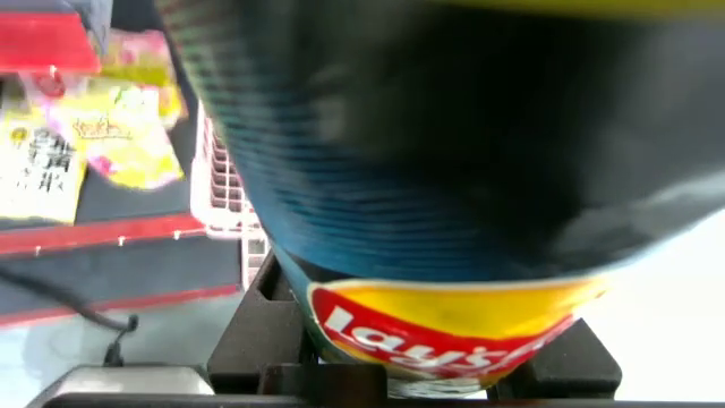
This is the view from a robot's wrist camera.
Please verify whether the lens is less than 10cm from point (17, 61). No
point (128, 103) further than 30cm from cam Yes
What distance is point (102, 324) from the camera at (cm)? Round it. Point (102, 324) sits about 96cm away.
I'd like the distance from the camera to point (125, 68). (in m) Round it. The depth is 0.55m.
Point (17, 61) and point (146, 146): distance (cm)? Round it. Just about 29cm.
